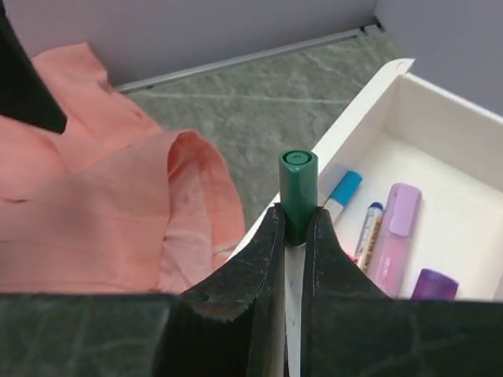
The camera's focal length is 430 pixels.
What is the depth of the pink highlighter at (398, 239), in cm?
30.0
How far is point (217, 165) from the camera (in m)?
0.45
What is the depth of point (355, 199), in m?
0.32
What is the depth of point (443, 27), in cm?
55.2
